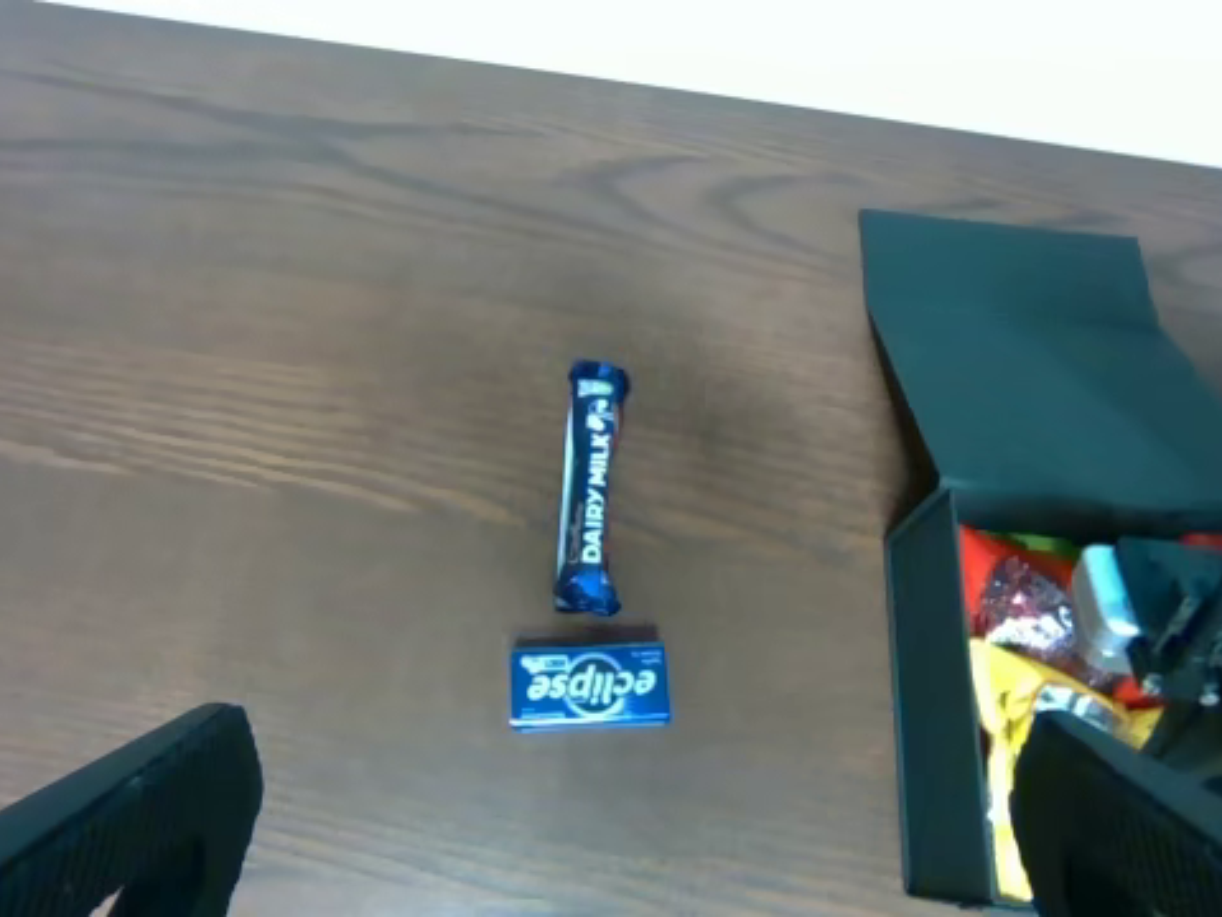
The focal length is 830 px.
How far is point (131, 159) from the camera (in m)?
0.541
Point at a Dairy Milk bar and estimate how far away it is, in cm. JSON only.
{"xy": [594, 490], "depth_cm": 43.5}
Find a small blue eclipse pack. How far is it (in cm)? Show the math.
Location: (591, 686)
Edge pixels: (509, 685), (667, 682)
Apparent size = sqrt((667 - 509)^2 + (685 - 682)^2) = 158 px
True size ≈ 7.6 cm
Distance = focal length * true size / apparent size = 830 * 7.6 / 158 = 39.9 cm
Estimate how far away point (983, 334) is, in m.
0.515
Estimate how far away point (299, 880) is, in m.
0.377
